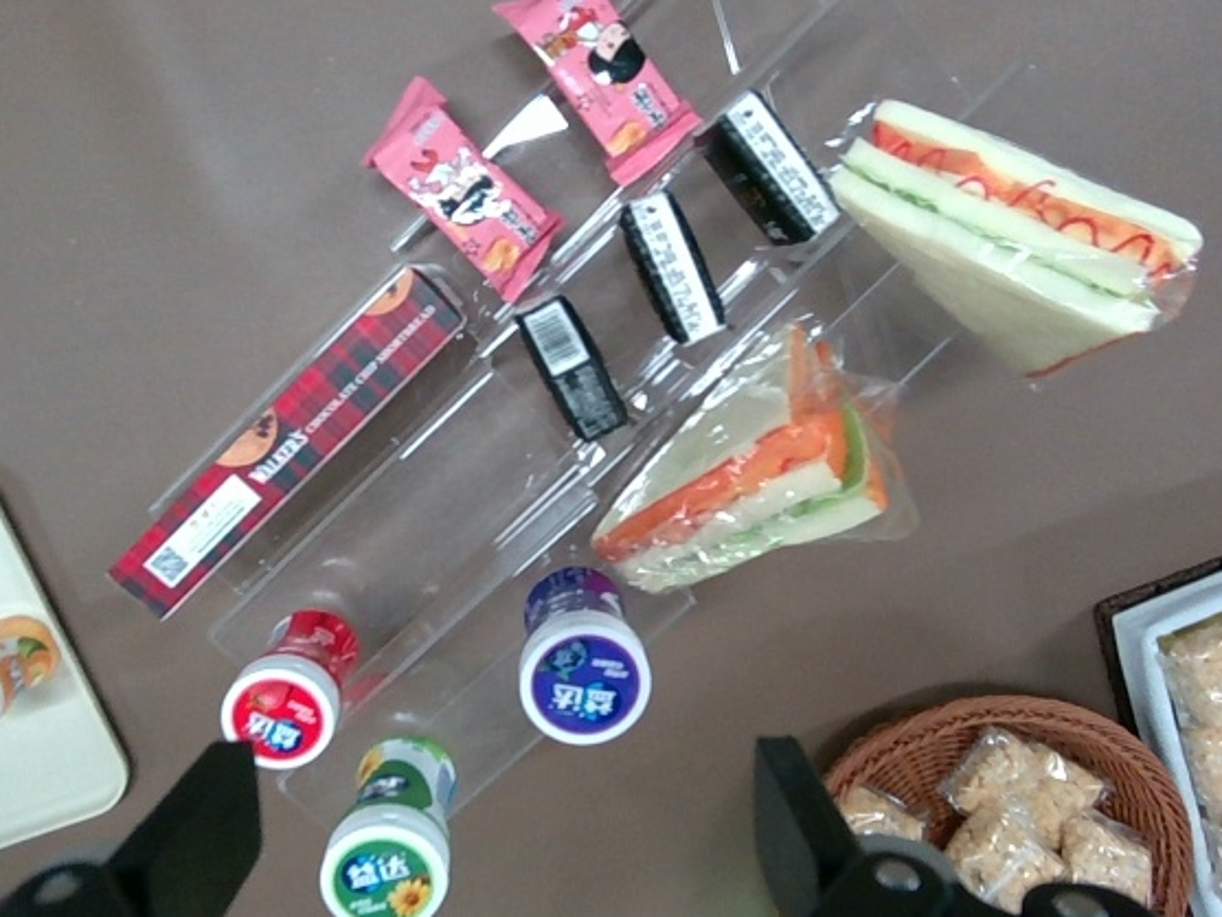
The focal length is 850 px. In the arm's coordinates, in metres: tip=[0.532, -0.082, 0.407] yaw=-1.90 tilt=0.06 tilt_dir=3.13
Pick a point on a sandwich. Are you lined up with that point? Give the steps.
Sandwich: at (1047, 262)
Where the gripper would land: (543, 424)
Offset right in the image: about 0.201 m
Offset up in the image: about 0.092 m
Image right, in the arm's axes = (cos(yaw), sin(yaw)) = (cos(-1.90), sin(-1.90)) = (-0.323, -0.946)
Image up, in the arm's axes = (-sin(yaw), cos(yaw)) = (0.946, -0.323)
Move = offset right * image right + offset up * image up = 0.201 * (-0.323, -0.946) + 0.092 * (0.946, -0.323) = (0.022, -0.220) m
New position = tip + move = (0.532, -0.082) + (0.022, -0.220) = (0.554, -0.302) m
Length of the move = sqrt(0.022^2 + (-0.220)^2) = 0.221 m
Lined up (within 0.02 m)? 0.221 >= 0.02, so no
